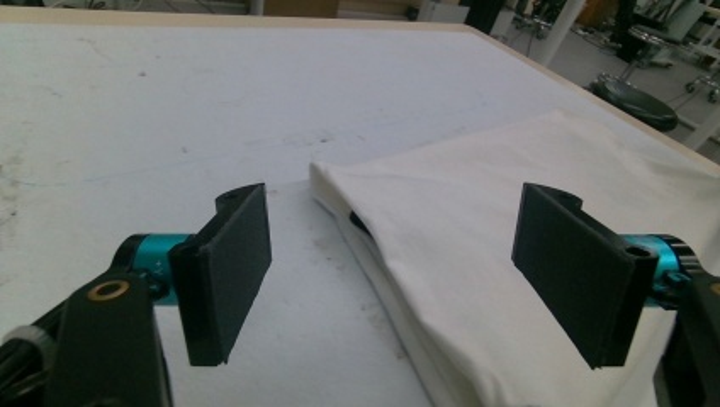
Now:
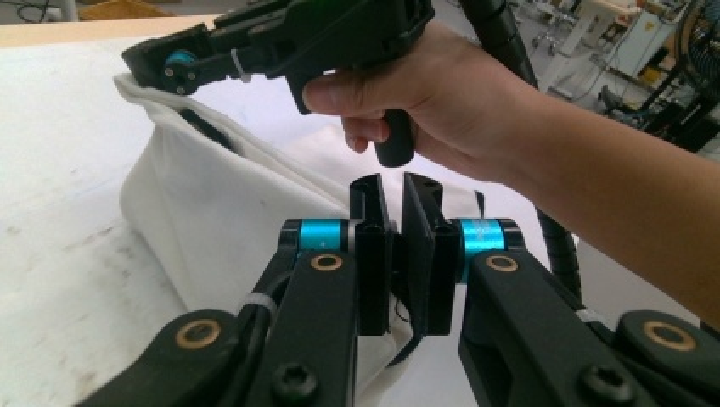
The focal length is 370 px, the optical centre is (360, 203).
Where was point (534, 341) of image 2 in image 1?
on the gripper
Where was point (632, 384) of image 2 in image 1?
on the gripper
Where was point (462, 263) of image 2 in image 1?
on the gripper
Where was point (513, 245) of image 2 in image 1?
on the gripper
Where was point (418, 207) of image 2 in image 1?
on the gripper
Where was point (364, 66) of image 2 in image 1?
out of view
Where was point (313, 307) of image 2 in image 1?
on the gripper
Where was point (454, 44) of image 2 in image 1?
out of view
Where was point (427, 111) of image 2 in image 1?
out of view
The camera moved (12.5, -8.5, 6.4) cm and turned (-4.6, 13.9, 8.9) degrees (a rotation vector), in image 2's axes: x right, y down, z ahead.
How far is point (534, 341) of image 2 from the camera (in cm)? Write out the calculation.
Same point in image 1: it moves with the camera, so can't triangulate
Depth ≈ 5.4 cm
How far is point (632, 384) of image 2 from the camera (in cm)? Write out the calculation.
Same point in image 1: it moves with the camera, so can't triangulate
Depth ≈ 4.7 cm
